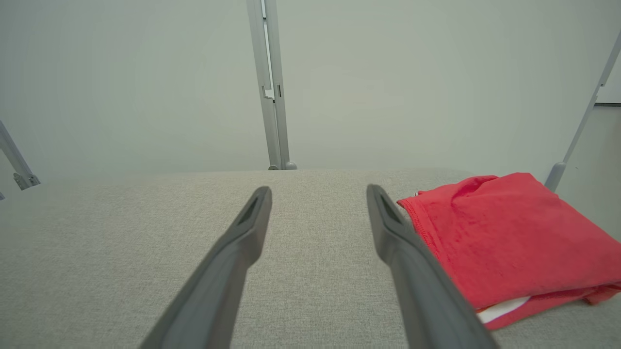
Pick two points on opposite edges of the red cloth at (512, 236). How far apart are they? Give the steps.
Physical span: about 16.0 cm
Opposite edges: (497, 177), (532, 314)
Span in the image = sqrt((532 - 497)^2 + (314 - 177)^2) = 141 px
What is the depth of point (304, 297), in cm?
25.5
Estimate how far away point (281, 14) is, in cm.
65.2
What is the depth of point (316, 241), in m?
0.322
